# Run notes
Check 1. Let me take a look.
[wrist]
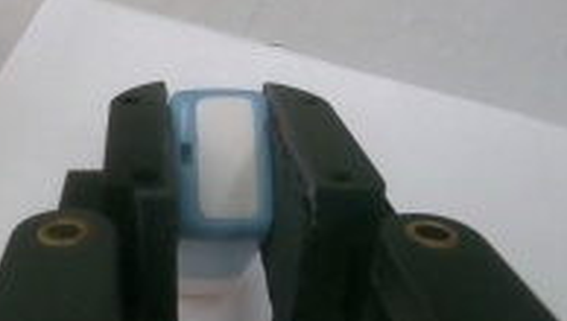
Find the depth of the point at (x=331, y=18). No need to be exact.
166 mm
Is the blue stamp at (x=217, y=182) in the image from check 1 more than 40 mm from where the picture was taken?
yes
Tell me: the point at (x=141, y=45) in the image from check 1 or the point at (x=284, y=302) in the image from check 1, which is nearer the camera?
the point at (x=284, y=302) in the image from check 1
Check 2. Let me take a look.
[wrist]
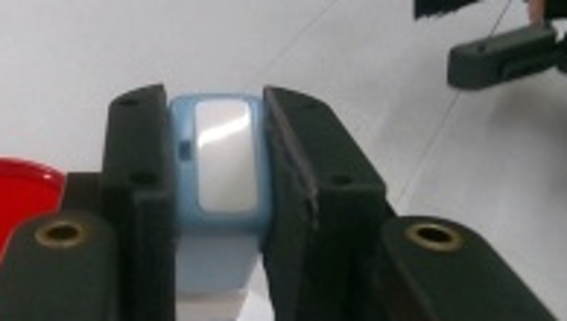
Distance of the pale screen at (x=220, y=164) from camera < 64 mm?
no
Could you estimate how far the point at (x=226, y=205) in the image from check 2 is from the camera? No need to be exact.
100 mm
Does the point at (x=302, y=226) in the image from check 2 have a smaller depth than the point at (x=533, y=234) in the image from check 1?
yes
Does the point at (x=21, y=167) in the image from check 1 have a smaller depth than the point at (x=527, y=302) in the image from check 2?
no
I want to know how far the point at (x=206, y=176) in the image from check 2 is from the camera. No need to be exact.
102 mm
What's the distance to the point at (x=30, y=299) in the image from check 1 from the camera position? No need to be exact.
63 mm
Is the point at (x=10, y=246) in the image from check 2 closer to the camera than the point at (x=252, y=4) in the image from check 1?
yes
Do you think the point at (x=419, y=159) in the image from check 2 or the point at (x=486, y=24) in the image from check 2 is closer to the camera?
the point at (x=419, y=159) in the image from check 2
